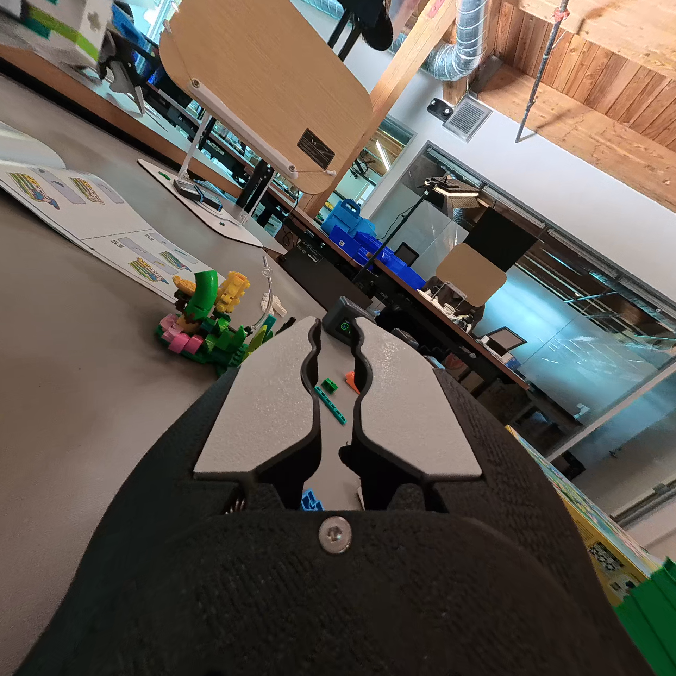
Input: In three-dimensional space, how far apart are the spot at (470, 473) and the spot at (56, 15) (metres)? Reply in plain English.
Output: Between the spot at (470, 473) and the spot at (56, 15), the distance is 0.175 metres.
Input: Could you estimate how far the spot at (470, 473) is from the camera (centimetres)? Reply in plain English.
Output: The range from the camera to the spot at (470, 473) is 6.4 centimetres.
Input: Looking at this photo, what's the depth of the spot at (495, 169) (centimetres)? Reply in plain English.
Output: From the lens, the spot at (495, 169) is about 343.7 centimetres away.
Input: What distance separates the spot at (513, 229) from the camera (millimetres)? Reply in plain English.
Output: In this image, the depth of the spot at (513, 229) is roughly 1414 millimetres.
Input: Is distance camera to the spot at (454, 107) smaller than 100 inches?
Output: No
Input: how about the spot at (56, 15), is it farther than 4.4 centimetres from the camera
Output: Yes
